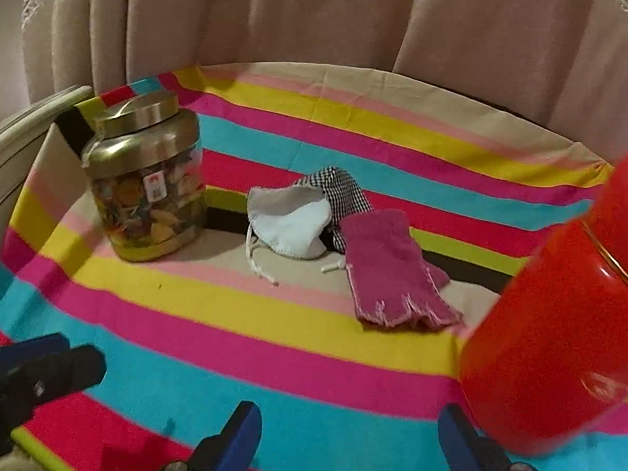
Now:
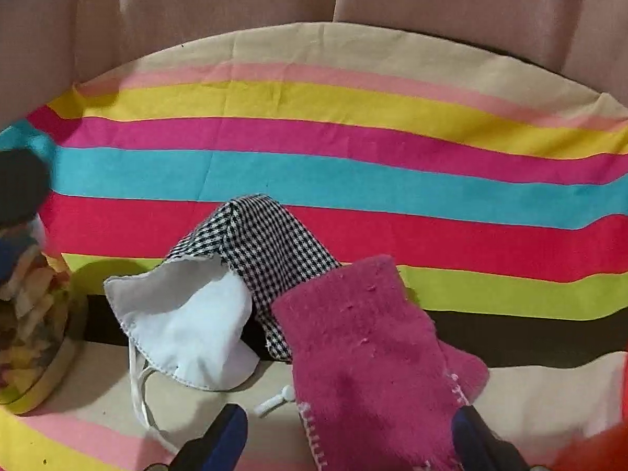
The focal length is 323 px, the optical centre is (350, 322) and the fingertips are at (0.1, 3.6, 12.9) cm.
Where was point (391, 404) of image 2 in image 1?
[394, 276]
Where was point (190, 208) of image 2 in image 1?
[283, 172]
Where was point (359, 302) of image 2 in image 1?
[384, 227]
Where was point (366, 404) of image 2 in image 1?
[381, 272]
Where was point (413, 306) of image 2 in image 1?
[412, 239]
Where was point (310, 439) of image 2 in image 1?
[351, 280]
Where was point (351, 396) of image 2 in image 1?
[374, 267]
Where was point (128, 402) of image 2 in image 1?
[243, 256]
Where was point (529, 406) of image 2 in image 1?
[470, 301]
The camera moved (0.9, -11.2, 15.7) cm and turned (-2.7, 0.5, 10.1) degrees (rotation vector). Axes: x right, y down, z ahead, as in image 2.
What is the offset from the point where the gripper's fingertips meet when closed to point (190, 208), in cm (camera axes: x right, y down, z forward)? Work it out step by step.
In image 1: (283, 172)
Lens distortion: too large to triangulate
Depth ≈ 26.3 cm
Right of the camera ≈ -15.0 cm
Down from the camera ≈ -10.8 cm
Offset = (right, down, depth) - fingertips = (-15.0, -10.8, 26.3) - (0.1, 3.6, 12.9) = (-15.1, -14.4, 13.4) cm
Is that point where the fingertips would close? no
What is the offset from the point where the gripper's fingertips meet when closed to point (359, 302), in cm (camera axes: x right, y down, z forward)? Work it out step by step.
In image 1: (384, 227)
Lens distortion: too large to triangulate
Depth ≈ 17.7 cm
Right of the camera = (x - centre x) * depth / focal length = (359 - 350) * 17.7 / 323 = 0.5 cm
Down from the camera = (y - centre y) * depth / focal length = (302 - 322) * 17.7 / 323 = -1.1 cm
Offset = (right, down, depth) - fingertips = (0.5, -1.1, 17.7) - (0.1, 3.6, 12.9) = (0.4, -4.7, 4.8) cm
Is that point where the fingertips would close? no
